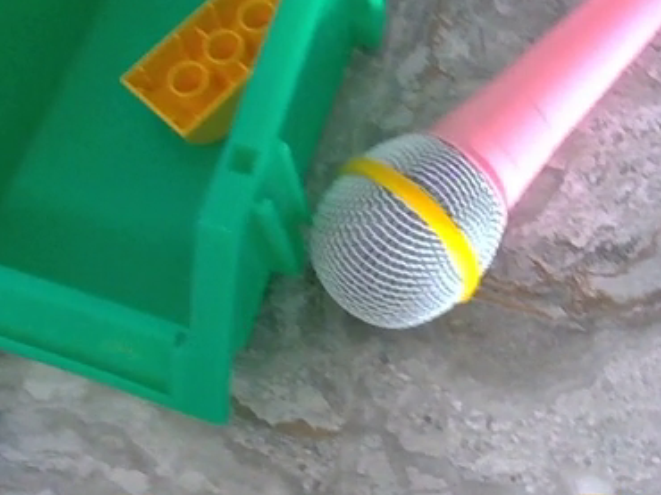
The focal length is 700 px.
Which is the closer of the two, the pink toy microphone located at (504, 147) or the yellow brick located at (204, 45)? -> The pink toy microphone.
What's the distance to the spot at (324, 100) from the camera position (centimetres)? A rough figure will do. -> Approximately 24 cm.
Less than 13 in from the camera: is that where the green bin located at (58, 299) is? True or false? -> True.
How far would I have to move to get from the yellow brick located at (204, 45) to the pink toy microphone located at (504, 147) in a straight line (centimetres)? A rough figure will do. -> Approximately 11 cm.
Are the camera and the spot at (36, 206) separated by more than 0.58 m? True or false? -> False.
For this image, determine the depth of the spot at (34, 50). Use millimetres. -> Approximately 245 mm.
